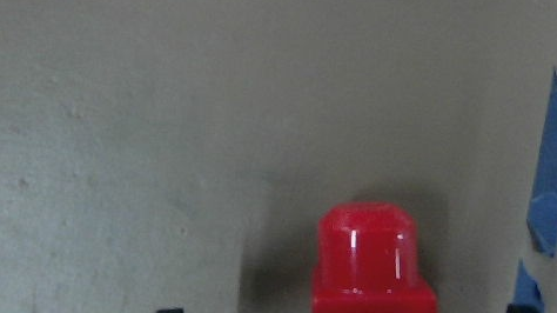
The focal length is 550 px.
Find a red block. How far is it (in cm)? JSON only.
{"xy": [374, 306], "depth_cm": 13.4}
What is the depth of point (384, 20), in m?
0.163
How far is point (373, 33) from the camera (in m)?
0.163
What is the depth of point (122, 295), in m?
0.167
